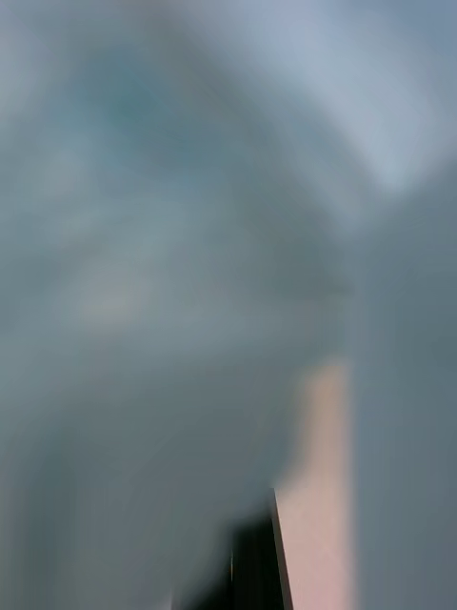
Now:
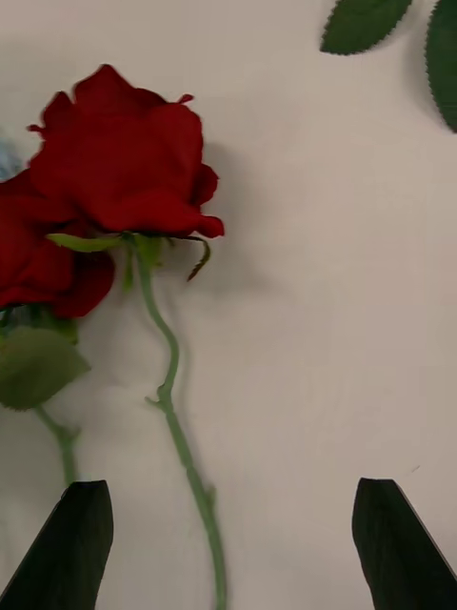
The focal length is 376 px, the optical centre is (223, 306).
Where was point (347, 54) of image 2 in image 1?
out of view
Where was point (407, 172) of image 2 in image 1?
out of view
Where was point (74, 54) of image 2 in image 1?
out of view
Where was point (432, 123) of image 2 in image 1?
out of view
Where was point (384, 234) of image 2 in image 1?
out of view
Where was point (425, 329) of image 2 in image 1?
out of view
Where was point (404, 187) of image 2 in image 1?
out of view
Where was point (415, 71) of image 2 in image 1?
out of view
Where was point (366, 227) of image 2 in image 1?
out of view
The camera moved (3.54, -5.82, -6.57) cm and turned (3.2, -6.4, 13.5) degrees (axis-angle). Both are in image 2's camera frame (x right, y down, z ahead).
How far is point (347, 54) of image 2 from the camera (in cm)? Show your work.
In image 1: out of view, so can't triangulate
Depth by eye ≈ 19.0 cm
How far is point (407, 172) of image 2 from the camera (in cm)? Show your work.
In image 1: out of view, so can't triangulate
Depth by eye ≈ 17.8 cm
